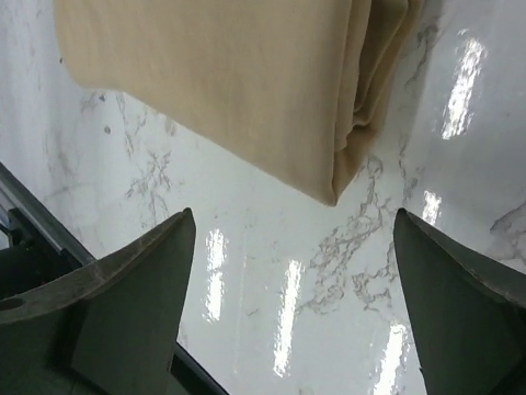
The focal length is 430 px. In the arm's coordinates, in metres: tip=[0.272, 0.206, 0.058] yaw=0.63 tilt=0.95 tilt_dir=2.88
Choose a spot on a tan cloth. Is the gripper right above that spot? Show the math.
Tan cloth: at (255, 19)
Where the gripper would land: (369, 196)
Offset right in the picture ≈ -0.029 m
Offset up in the picture ≈ 0.073 m
Picture right, in the arm's axes = (cos(yaw), sin(yaw)) = (cos(0.63), sin(0.63)) = (0.808, 0.589)
Picture up, in the arm's axes = (-sin(yaw), cos(yaw)) = (-0.589, 0.808)
Move = offset right × picture right + offset up × picture up = -0.029 × (0.808, 0.589) + 0.073 × (-0.589, 0.808) = (-0.066, 0.042) m
Goal = tip + move = (0.272, 0.206) + (-0.066, 0.042) = (0.206, 0.248) m
Distance to move = √((-0.066)² + 0.042²) = 0.078 m
Lined up (within 0.02 m)? 0.078 ≥ 0.02, so no
